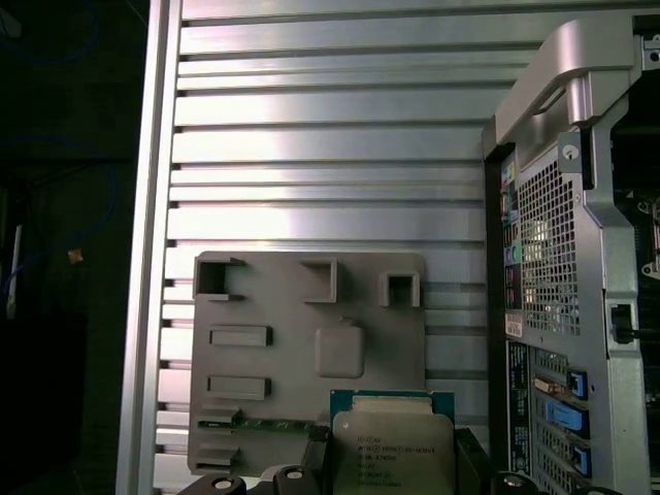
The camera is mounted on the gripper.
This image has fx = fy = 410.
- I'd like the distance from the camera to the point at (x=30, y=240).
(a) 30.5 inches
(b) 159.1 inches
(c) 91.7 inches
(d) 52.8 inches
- d
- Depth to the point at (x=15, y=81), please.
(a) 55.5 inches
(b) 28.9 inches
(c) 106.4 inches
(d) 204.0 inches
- a
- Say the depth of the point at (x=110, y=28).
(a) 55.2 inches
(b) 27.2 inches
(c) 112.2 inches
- a
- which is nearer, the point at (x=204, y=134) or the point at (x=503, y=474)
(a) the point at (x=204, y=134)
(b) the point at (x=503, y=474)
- b
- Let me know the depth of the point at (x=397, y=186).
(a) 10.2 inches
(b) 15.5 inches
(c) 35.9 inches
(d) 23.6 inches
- b
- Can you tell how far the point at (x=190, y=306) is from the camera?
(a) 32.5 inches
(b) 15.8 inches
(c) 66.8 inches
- b
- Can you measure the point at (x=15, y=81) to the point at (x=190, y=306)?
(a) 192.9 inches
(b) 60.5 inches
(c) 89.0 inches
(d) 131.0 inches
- b
